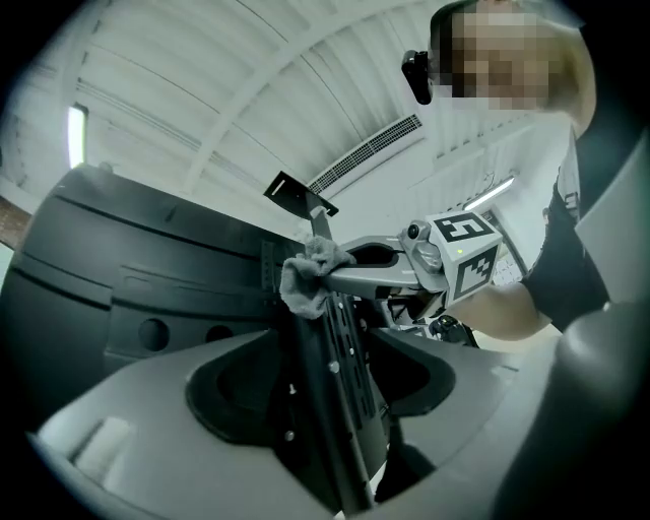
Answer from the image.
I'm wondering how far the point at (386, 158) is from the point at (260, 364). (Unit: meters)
Approximately 1.637 m
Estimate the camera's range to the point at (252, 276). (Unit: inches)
Approximately 11.3 in
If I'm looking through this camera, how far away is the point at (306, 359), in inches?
Approximately 6.2 in
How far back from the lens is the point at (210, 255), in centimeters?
Approximately 24.6 cm
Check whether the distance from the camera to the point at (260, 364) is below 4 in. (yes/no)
Yes
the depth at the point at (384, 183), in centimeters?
Approximately 146.3 cm
